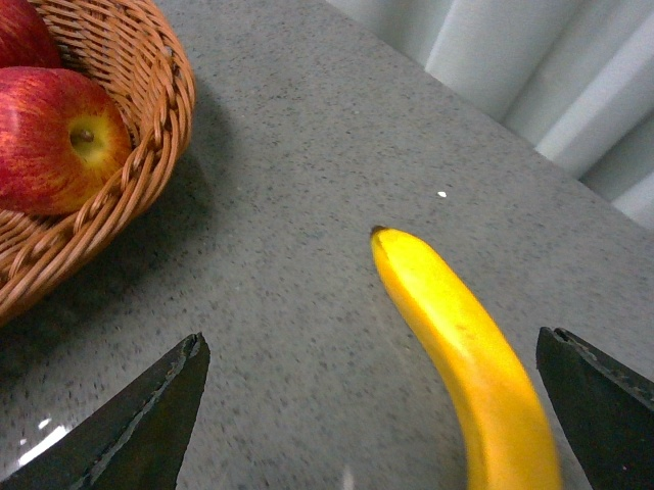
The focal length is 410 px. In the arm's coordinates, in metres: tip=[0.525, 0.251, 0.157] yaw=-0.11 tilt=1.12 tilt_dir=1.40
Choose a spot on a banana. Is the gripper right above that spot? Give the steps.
Banana: at (461, 346)
Going straight down, the gripper lands at: (307, 432)
Gap right in the picture ≈ 0.071 m
Gap up in the picture ≈ 0.035 m
Picture right, in the arm's axes = (cos(yaw), sin(yaw)) = (cos(-0.11), sin(-0.11)) = (0.994, -0.110)
Picture up, in the arm's axes = (-sin(yaw), cos(yaw)) = (0.110, 0.994)
Move = gap right × picture right + gap up × picture up = 0.071 × (0.994, -0.110) + 0.035 × (0.110, 0.994) = (0.074, 0.027) m
New position = tip + move = (0.525, 0.251) + (0.074, 0.027) = (0.599, 0.278) m
Distance to move = √(0.074² + 0.027²) = 0.079 m
Lined up (within 0.02 m)? 0.079 ≥ 0.02, so no
